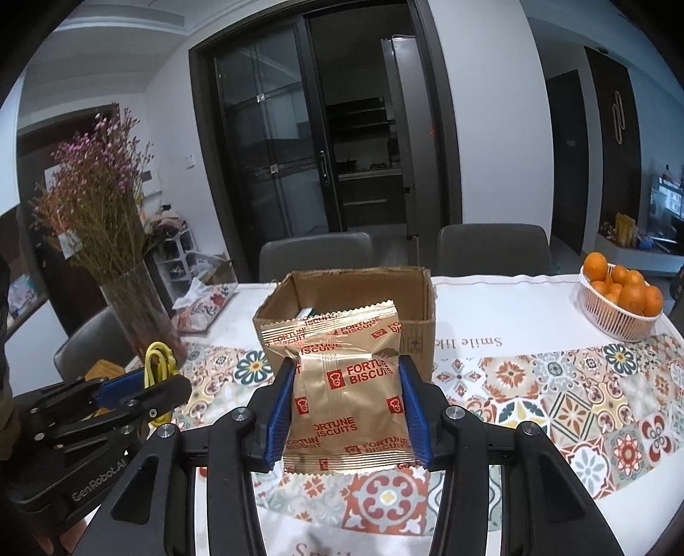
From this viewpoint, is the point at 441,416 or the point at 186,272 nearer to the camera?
the point at 441,416

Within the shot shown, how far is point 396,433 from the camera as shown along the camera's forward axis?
0.317 feet

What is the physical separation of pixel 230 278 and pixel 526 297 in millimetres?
1842

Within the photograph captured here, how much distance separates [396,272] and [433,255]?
143.7cm

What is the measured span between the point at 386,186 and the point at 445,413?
335.6cm

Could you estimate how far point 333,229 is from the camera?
1625mm

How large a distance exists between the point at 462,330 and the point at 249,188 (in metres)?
1.64

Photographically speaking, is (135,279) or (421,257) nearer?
(135,279)

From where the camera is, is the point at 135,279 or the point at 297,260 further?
the point at 297,260

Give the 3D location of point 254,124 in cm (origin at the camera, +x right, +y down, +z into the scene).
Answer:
(-58.8, -108.9, 135.6)

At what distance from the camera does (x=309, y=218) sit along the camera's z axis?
5.416 feet

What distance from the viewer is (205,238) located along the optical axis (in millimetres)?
1745

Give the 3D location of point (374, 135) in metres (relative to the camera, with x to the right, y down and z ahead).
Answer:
(0.381, -2.150, 3.095)

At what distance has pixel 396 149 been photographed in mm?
3135

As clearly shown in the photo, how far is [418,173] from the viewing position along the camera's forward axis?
1.46 m

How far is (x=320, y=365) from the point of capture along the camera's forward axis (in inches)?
4.16

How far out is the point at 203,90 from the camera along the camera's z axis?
1.16 meters
